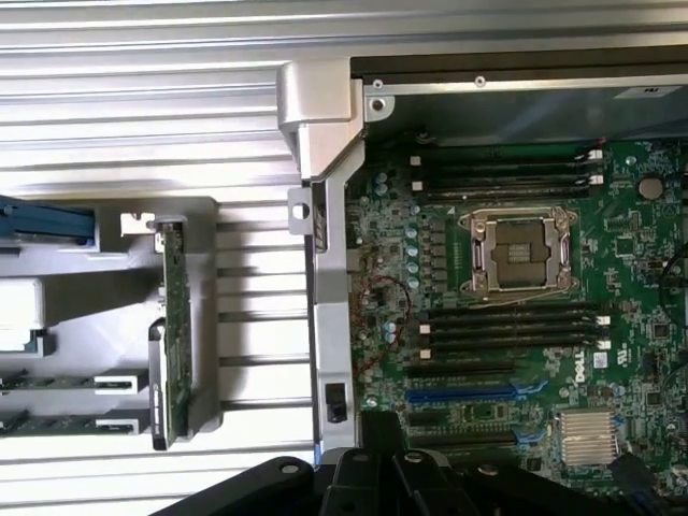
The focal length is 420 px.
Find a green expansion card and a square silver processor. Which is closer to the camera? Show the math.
Green expansion card: pixel (170, 333), depth ≈ 29.9 cm
Square silver processor: pixel (519, 244), depth ≈ 35.6 cm
Comparison: 29.9 < 35.6
Closer to the camera: green expansion card
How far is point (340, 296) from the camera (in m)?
0.21
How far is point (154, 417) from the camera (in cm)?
29.7
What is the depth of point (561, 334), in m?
0.36
